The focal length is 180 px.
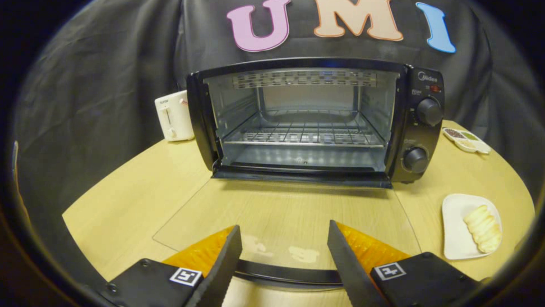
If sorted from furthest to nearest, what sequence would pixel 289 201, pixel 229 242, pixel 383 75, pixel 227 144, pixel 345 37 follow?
1. pixel 345 37
2. pixel 227 144
3. pixel 289 201
4. pixel 383 75
5. pixel 229 242

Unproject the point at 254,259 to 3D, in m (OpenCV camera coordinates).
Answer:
(-0.023, 0.138, 0.177)

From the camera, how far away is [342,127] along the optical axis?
1.298ft

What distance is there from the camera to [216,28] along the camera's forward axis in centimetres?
62.2

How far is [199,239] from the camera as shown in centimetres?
20.7

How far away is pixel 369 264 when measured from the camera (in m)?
0.071

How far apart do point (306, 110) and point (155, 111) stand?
0.702 meters

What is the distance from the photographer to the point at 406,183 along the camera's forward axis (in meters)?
0.244

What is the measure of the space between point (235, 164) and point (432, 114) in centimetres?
29.6

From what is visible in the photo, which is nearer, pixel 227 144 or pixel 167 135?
pixel 227 144

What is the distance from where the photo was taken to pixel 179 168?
37.7cm

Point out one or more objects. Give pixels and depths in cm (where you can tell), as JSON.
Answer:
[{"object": "small white toaster", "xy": [174, 115], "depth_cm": 46.3}, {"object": "white square plate", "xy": [455, 232]}, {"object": "pale ridged pastry", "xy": [482, 227]}, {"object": "black toaster oven", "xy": [314, 116], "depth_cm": 42.9}]

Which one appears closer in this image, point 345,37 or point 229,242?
point 229,242

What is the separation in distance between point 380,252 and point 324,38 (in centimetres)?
72.6

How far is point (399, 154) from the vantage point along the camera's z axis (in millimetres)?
204

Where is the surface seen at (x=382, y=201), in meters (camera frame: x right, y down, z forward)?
(0.159, 0.079, 0.223)

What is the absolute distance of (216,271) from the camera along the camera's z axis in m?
0.076

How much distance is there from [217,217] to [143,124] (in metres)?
0.701
